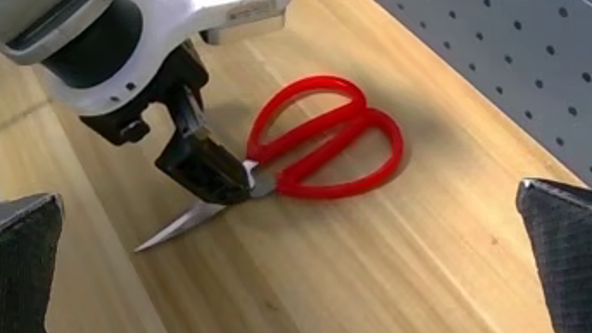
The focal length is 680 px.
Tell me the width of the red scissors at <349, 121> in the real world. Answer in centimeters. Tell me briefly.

Maybe 9.0 centimeters.

